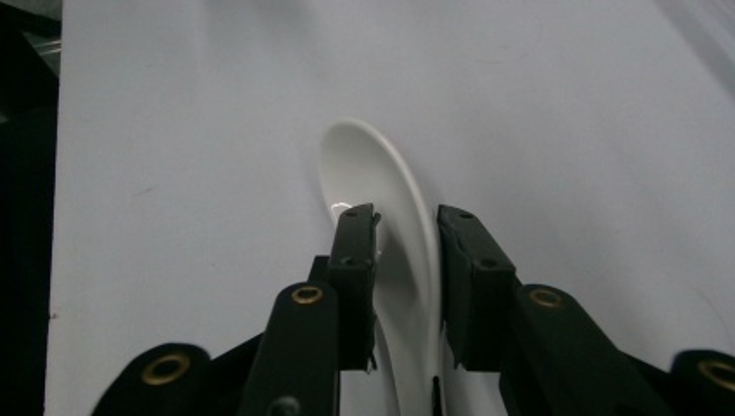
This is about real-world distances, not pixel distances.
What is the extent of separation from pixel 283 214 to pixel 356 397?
0.060 metres

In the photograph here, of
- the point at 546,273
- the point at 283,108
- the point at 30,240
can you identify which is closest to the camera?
the point at 546,273

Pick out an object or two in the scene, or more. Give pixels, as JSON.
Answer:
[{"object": "white spoon", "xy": [364, 163]}]

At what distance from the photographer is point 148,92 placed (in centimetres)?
14.3

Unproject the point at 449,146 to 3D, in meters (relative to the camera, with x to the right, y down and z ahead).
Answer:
(0.028, -0.021, 0.128)

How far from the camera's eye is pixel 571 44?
5.61 inches

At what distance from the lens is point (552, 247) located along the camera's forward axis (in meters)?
0.114

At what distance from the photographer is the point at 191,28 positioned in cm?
15.4

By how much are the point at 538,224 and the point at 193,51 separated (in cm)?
14.4

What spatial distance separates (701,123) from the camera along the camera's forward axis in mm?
127

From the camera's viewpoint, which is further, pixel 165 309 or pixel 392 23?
pixel 392 23

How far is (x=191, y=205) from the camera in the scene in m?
0.124

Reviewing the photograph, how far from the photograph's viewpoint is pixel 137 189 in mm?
127

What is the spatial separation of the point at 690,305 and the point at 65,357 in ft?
0.587

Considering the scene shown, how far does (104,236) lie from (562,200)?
0.485ft

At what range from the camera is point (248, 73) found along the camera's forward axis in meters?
0.144

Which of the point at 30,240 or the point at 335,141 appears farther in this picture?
the point at 30,240

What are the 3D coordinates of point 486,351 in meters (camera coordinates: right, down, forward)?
(0.021, 0.026, 0.067)
